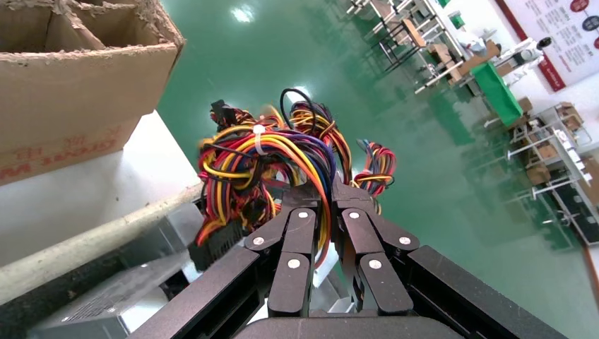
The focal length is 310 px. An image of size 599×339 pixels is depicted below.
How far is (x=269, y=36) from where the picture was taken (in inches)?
91.37

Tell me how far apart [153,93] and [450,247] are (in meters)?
2.59

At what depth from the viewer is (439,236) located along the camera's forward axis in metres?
2.46

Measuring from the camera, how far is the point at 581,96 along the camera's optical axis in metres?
3.88

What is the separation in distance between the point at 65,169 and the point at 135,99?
178mm

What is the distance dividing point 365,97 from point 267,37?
1018 mm

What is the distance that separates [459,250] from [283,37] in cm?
225.1

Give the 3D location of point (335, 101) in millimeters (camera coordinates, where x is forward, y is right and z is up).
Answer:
(2465, 274, 573)

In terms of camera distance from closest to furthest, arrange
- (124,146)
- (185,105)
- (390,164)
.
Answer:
1. (390,164)
2. (124,146)
3. (185,105)

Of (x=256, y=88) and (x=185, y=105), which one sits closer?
(x=185, y=105)

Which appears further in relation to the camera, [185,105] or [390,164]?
[185,105]

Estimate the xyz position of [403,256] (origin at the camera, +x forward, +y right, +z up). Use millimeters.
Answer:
(95, 32, -26)

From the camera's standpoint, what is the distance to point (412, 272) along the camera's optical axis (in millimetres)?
92

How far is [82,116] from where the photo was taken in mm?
365

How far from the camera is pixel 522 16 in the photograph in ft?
12.74

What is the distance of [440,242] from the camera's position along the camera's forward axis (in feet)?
7.97

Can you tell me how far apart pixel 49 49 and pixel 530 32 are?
5072 mm

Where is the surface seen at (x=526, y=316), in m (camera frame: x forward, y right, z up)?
(0.070, 0.052, -0.033)

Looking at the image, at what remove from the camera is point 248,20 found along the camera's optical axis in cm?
224.1

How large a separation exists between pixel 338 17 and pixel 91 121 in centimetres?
327.2

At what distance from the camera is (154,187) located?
0.54 metres

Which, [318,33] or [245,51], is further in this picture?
[318,33]

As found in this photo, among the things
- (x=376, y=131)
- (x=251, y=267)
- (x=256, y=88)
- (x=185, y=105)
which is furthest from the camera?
(x=376, y=131)
